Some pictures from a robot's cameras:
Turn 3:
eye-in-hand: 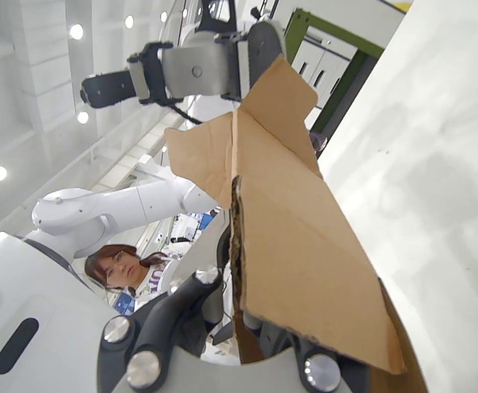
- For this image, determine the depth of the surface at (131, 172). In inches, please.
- Approximately 217.9 in
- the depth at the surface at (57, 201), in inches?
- Approximately 17.6 in
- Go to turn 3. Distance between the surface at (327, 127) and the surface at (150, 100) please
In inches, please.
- Approximately 37.6 in
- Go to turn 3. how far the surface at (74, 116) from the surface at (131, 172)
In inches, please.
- Approximately 61.8 in
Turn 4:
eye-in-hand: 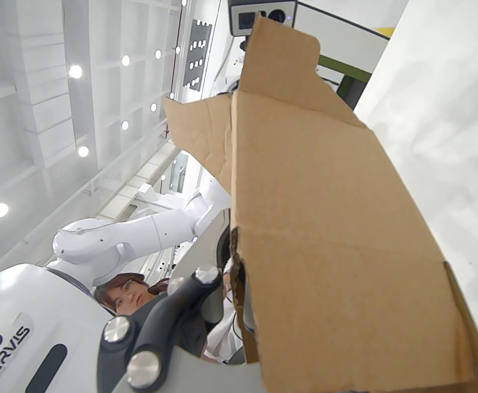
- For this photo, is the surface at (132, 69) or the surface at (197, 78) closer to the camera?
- The surface at (132, 69)
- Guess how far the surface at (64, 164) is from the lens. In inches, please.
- Approximately 177.9 in
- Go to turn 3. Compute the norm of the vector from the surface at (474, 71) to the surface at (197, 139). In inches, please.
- Approximately 11.6 in
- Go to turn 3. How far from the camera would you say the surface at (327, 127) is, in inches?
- Approximately 39.7 in
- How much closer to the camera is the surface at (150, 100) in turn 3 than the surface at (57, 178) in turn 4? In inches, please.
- 166.5 in
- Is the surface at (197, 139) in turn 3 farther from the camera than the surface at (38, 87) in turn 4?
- No
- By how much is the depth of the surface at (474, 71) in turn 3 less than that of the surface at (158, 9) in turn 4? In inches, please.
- 198.9 in
